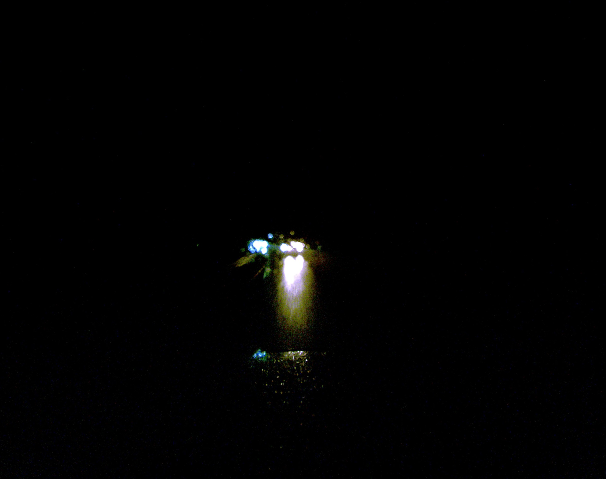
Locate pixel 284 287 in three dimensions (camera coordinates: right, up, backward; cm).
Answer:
(-72, -162, -765)

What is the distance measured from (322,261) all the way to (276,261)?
11.7 feet

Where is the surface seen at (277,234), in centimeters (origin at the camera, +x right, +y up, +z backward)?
(-758, 216, -5943)

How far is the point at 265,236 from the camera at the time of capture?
65896mm

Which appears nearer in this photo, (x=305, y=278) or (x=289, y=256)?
(x=305, y=278)

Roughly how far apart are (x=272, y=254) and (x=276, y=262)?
31.1 ft

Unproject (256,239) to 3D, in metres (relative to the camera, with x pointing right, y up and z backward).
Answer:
(-17.52, 0.88, -78.77)

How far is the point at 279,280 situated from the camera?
8.91 m

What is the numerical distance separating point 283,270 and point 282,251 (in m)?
17.4

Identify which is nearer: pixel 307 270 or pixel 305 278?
pixel 305 278

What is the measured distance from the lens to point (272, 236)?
211ft

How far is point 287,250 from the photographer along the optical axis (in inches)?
903

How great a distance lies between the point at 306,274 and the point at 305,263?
4.58 metres

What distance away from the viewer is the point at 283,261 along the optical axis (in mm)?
16639

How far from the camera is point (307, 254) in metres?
22.4

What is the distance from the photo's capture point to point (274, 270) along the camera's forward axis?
12.0 meters

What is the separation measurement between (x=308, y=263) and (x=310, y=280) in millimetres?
5866

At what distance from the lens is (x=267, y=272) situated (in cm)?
1140

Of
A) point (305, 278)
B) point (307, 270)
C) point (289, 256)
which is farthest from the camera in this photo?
point (289, 256)

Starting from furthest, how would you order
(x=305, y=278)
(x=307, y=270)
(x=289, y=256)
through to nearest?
(x=289, y=256) → (x=307, y=270) → (x=305, y=278)

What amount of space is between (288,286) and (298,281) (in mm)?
977

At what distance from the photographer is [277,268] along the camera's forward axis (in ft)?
41.9
